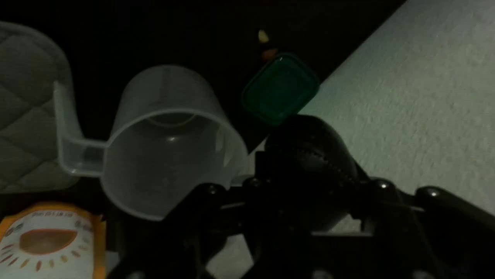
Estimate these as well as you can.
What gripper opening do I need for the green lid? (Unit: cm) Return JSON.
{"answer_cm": 9.0}
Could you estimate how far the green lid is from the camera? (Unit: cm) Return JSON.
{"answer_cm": 37.0}
